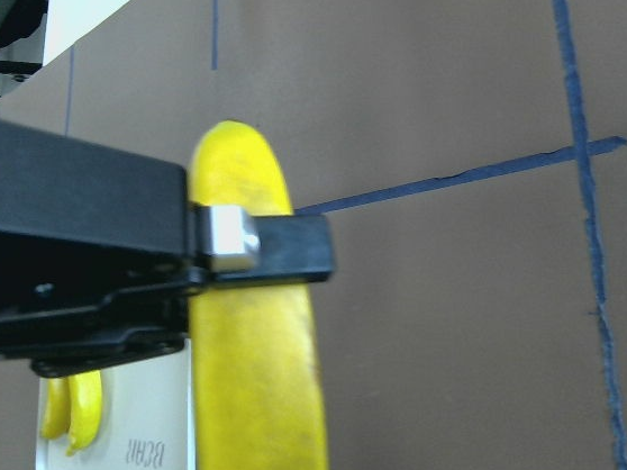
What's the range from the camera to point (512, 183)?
Somewhere near 38.1 centimetres.
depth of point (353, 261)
Around 47.0 centimetres.
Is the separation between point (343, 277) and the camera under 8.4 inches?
no
